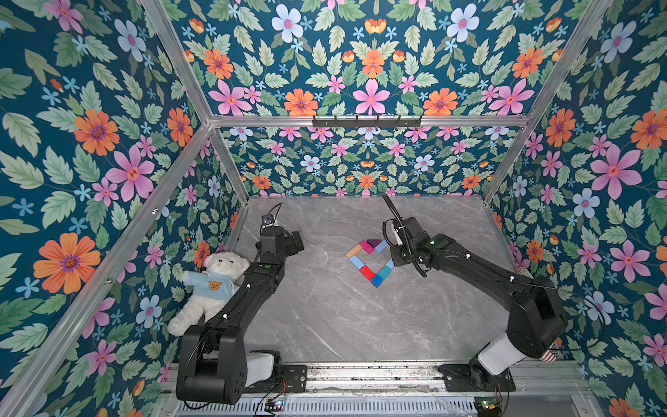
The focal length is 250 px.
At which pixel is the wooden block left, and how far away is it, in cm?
(357, 248), 102.9 cm
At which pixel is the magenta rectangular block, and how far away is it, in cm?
(365, 246), 103.8 cm
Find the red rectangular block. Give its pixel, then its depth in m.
(366, 272), 0.985 m
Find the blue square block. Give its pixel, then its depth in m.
(377, 280), 0.948 m
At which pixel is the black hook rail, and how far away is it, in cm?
(318, 120), 93.2 cm
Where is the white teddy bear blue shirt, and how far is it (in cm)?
(211, 286), 84.9 cm
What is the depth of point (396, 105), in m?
0.92
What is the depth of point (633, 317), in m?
0.63
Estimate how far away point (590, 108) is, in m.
0.73
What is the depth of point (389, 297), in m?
0.92
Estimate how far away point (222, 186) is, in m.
1.10
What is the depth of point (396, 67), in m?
0.82
